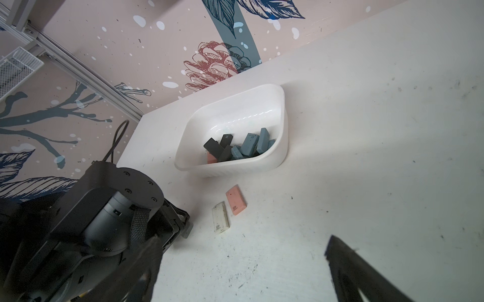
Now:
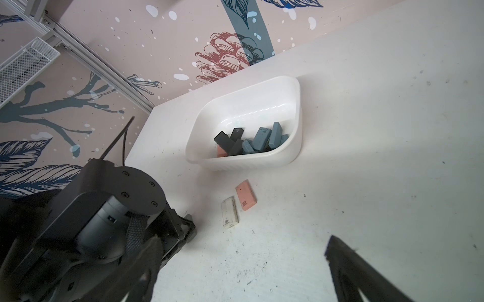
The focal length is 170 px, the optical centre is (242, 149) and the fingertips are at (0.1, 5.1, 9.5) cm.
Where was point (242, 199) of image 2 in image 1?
[232, 204]
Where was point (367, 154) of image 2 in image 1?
[348, 156]
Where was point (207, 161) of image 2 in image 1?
[197, 168]
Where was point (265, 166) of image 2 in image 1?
[253, 171]
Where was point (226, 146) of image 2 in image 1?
[216, 153]
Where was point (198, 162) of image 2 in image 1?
[189, 169]
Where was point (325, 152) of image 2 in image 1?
[309, 155]
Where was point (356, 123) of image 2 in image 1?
[337, 127]
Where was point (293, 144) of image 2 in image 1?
[279, 148]
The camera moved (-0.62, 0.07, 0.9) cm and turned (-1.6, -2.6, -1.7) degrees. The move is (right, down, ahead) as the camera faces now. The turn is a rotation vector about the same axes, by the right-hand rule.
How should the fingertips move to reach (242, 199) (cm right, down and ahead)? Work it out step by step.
Match in image 1: (232, 204)
Lens distortion: small
Without the rotation = (232, 204) rotated by (1.6, 2.6, 1.7) degrees = (238, 199)
Shift in x = 238 - 242 = -4 px, too small to triangulate
Depth: about 29.9 cm
Right of the camera: about -0.1 cm
Down from the camera: about 8.3 cm
Offset = (right, down, depth) - fingertips = (-0.1, 8.3, 29.9) - (0.1, 5.1, 9.5) = (-0.2, 3.2, 20.4) cm
Would the fingertips close on that exact spot? no
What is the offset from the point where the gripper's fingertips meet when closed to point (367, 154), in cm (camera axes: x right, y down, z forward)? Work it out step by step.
Match in image 1: (348, 156)
Lens distortion: small
Without the rotation = (348, 156) rotated by (1.6, 2.6, 1.7) degrees = (359, 155)
Shift in x = 359 - 367 = -8 px, too small to triangulate
Depth: about 24.2 cm
Right of the camera = (x - centre x) * depth / focal length = (367 - 242) * 24.2 / 170 = 17.8 cm
Down from the camera = (y - centre y) * depth / focal length = (154 - 149) * 24.2 / 170 = 0.7 cm
Offset = (right, down, depth) - fingertips = (17.8, 0.7, 24.2) - (0.1, 5.1, 9.5) = (17.7, -4.4, 14.7) cm
Would the fingertips close on that exact spot? no
